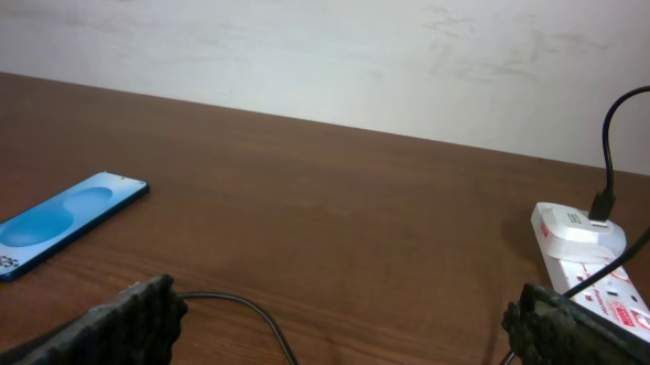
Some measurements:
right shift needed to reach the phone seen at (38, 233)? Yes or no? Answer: No
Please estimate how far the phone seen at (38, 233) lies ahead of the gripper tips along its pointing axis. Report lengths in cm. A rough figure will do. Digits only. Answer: 20
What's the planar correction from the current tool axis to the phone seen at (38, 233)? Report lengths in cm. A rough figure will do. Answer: left: 30 / down: 13
